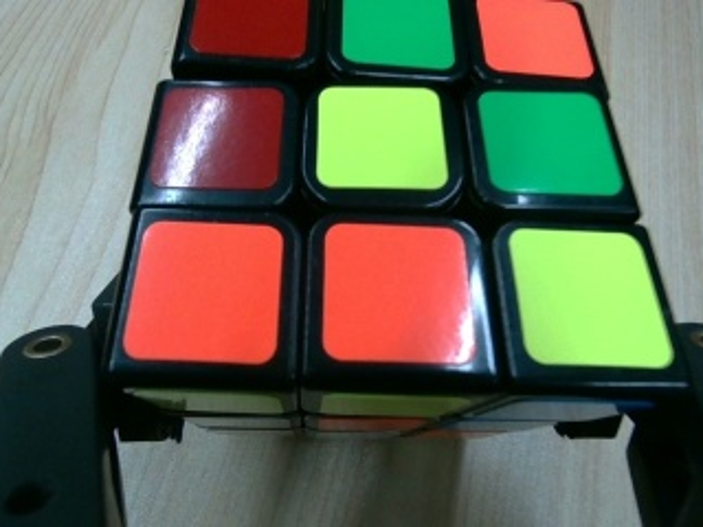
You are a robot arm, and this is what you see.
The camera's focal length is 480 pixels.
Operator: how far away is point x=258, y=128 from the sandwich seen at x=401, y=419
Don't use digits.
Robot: No sandwich in view.
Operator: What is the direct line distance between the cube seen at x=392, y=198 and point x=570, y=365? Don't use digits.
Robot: Three centimetres.
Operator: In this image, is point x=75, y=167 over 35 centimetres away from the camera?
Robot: No.
